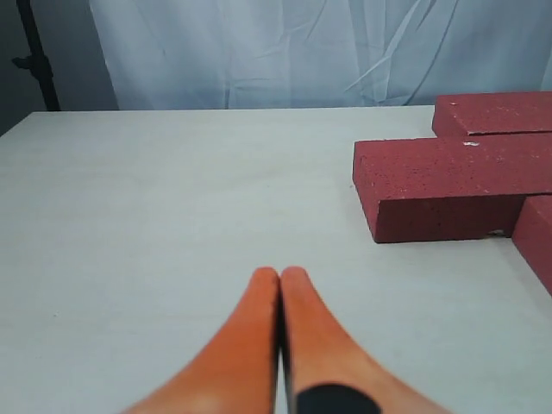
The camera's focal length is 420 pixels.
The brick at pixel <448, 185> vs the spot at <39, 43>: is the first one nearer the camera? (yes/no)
Yes.
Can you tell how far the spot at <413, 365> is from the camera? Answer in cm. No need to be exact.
29 cm.
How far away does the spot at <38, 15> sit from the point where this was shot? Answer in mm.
649 mm.
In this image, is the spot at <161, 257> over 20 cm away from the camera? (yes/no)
Yes.
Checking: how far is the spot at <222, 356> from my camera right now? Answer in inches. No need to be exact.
3 in.
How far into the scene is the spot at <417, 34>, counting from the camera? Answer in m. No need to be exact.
0.65 m.
